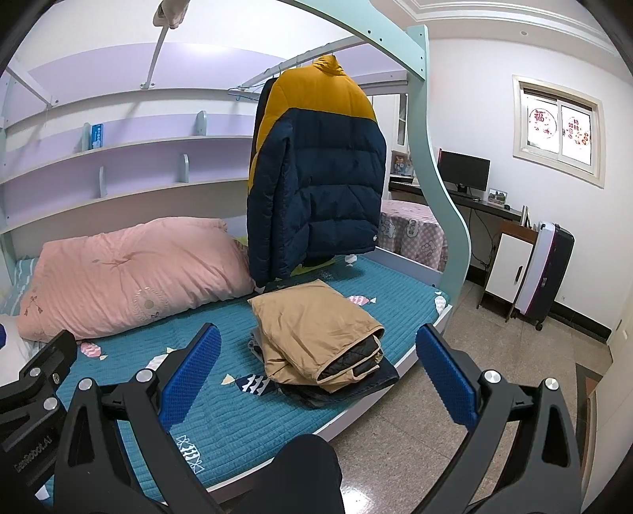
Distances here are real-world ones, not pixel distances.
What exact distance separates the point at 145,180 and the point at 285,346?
1.10 m

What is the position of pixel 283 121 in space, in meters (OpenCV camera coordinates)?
(-0.093, -0.378, 0.596)

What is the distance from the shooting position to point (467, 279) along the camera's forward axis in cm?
215.5

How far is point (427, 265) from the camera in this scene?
1036 millimetres

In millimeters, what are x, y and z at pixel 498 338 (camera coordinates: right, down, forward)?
(1264, 558, 1282)

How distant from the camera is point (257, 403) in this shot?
1.585 feet

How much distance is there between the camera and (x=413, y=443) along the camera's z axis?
71.8 cm

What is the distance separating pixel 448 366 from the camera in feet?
0.26

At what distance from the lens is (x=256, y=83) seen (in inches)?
39.39

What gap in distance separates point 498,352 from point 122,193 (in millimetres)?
2279

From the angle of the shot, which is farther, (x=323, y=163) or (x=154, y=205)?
(x=154, y=205)

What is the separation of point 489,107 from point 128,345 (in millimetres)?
3049

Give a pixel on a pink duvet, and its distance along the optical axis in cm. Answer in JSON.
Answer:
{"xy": [127, 273], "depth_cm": 61.4}

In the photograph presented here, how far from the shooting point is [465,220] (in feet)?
7.04

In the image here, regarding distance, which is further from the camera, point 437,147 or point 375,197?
point 437,147

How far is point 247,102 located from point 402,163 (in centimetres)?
154.2

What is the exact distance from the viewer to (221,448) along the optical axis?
353mm

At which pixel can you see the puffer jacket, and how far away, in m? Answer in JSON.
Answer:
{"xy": [317, 174], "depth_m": 0.790}

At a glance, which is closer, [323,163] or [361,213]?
[323,163]
